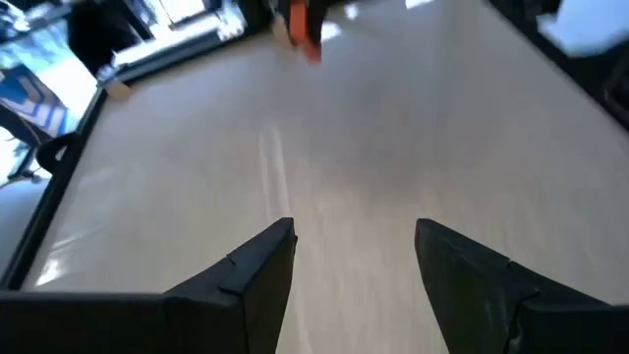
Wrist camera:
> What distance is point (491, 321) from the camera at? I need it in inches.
approx. 2.5 inches
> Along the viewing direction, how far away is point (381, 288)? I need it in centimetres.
approx. 28.7 centimetres
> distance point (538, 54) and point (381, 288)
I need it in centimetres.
approx. 34.4 centimetres
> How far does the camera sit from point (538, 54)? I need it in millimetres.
approx. 386 millimetres
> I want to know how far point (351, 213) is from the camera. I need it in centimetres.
approx. 33.9 centimetres
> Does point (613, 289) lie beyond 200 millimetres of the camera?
yes
